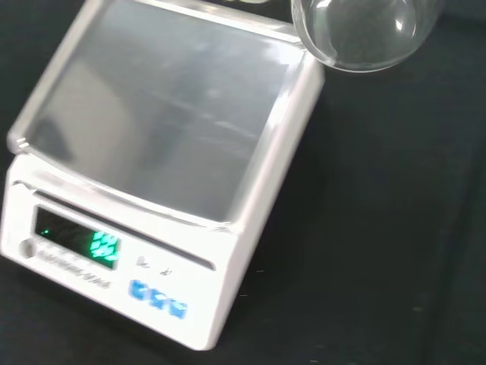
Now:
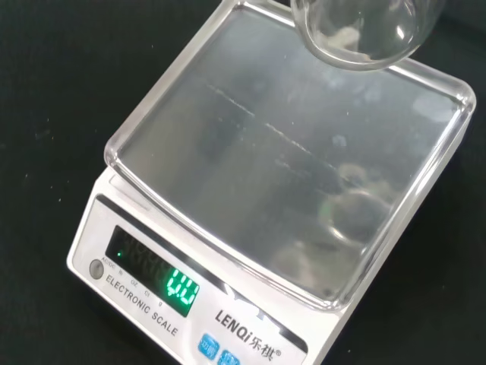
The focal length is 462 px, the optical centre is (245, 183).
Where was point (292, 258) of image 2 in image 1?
[188, 195]
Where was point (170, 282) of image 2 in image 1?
[93, 244]
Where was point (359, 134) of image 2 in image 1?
[227, 85]
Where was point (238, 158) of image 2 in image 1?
[131, 124]
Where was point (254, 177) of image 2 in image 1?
[147, 137]
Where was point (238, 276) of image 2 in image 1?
[148, 222]
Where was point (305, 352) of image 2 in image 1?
[214, 270]
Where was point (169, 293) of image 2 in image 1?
[95, 254]
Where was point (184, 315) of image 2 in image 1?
[112, 269]
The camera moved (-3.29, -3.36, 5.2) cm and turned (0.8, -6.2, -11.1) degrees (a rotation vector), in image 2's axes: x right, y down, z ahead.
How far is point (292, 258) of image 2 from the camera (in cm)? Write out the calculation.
In image 1: (188, 195)
Lens distortion: small
With the camera's turn undone = (188, 195) rotated by (-0.8, 6.2, 11.1) degrees = (236, 195)
Parallax in y = 195 - 258 = -63 px
Pixels from centre = 195 - 183 = 12 px
Depth = (focal length * move down - pixels from centre * move ahead) / parallax = (462 * (-3.36) - 12 * 5.2) / (-63) = (-1552.32 - 62.4) / (-63) = -1614.72 / (-63) = 25.6 cm
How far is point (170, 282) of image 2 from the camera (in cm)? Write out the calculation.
In image 1: (93, 244)
Lens distortion: small
With the camera's turn undone = (93, 244) rotated by (-0.8, 6.2, 11.1) degrees = (137, 224)
Parallax in y = 224 - 282 = -58 px
Pixels from centre = 224 - 183 = 41 px
Depth = (focal length * move down - pixels from centre * move ahead) / parallax = (462 * (-3.36) - 41 * 5.2) / (-58) = (-1552.32 - 213.2) / (-58) = -1765.52 / (-58) = 30.4 cm
